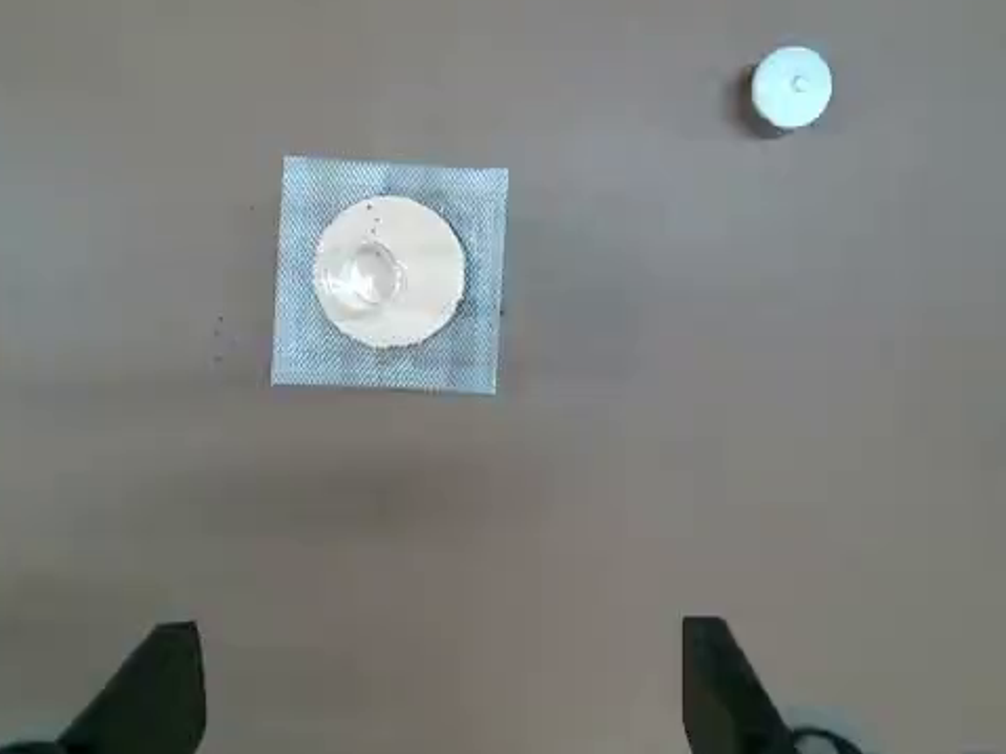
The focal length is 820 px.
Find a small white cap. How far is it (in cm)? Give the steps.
Location: (792, 78)
Endpoints: (791, 47), (791, 129)
Span in the image = 129 - 47 = 82 px
Real span ≈ 5.3 cm
Depth = focal length * real span / span in the image = 820 * 5.3 / 82 = 53.0 cm
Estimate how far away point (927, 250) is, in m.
0.568
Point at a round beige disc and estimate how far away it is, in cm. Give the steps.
Location: (387, 257)
Endpoints: (320, 237), (457, 306)
Span in the image = sqrt((457 - 320)^2 + (306 - 237)^2) = 153 px
Real span ≈ 8.3 cm
Depth = focal length * real span / span in the image = 820 * 8.3 / 153 = 44.5 cm
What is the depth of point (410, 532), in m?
0.593
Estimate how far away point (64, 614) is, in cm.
60.3
